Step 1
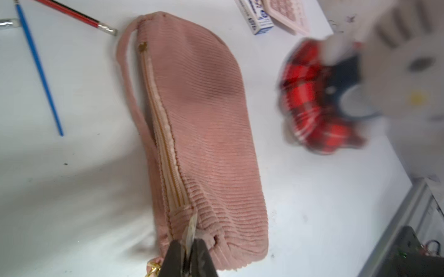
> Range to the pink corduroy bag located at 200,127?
217 mm
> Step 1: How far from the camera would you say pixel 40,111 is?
157 mm
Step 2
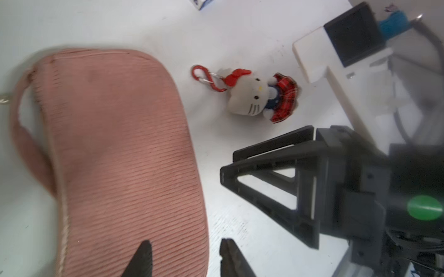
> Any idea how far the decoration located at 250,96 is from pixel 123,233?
202 mm
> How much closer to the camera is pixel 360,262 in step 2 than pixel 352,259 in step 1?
228 mm
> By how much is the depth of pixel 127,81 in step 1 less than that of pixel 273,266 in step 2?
78 mm
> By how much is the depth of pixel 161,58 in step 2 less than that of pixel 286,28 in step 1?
202 mm
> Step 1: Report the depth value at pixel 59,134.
162 mm
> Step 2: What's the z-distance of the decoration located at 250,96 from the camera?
272 mm
